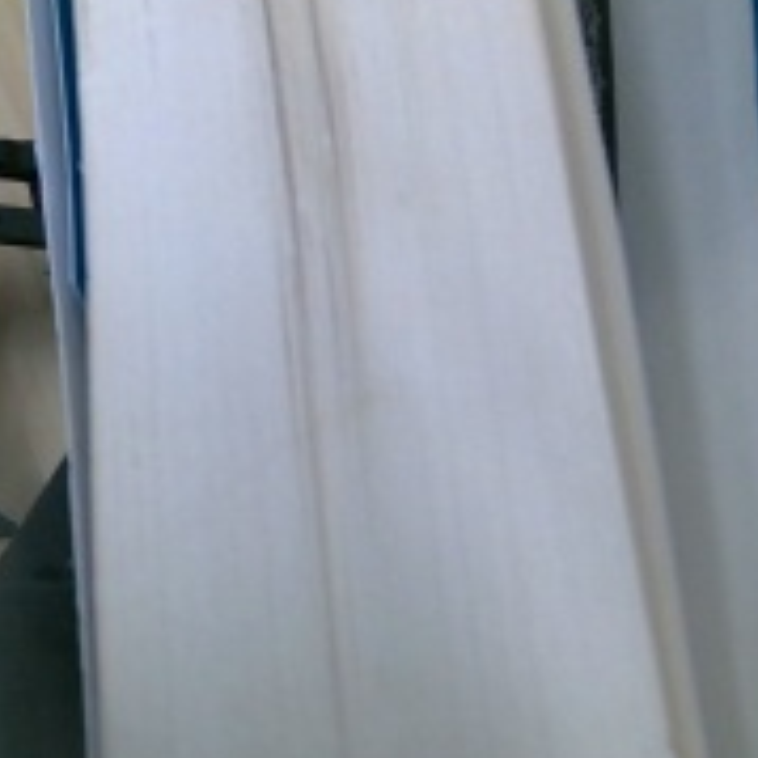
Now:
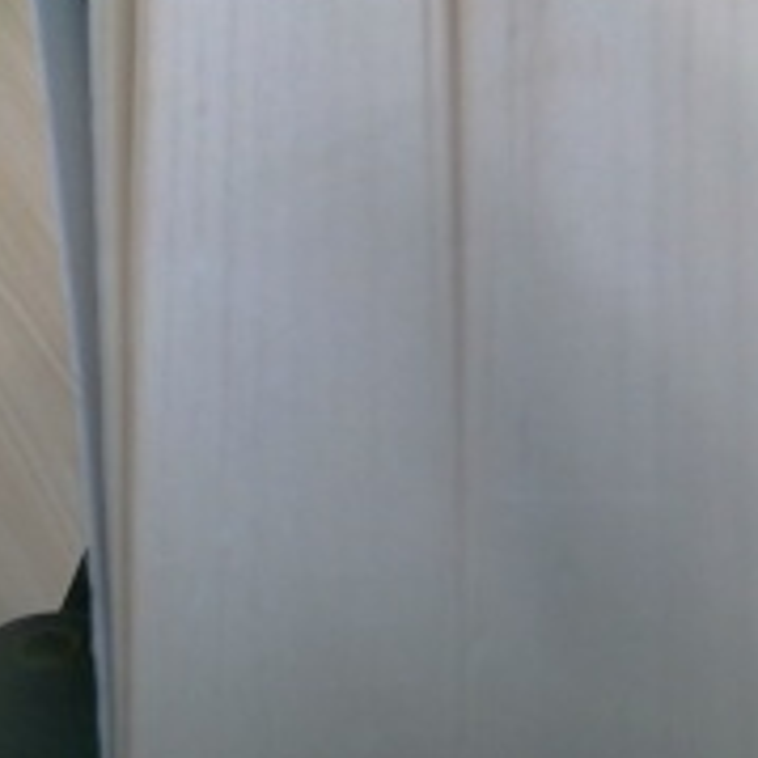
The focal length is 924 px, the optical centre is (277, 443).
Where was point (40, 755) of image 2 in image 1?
on the gripper
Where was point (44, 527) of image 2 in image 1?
out of view
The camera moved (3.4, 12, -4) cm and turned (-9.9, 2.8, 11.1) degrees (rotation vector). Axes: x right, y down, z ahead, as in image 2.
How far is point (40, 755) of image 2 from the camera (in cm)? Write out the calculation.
Match in image 1: it moves with the camera, so can't triangulate
Depth ≈ 6.7 cm
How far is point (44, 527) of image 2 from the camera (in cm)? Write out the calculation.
Match in image 1: out of view, so can't triangulate
Depth ≈ 32.3 cm
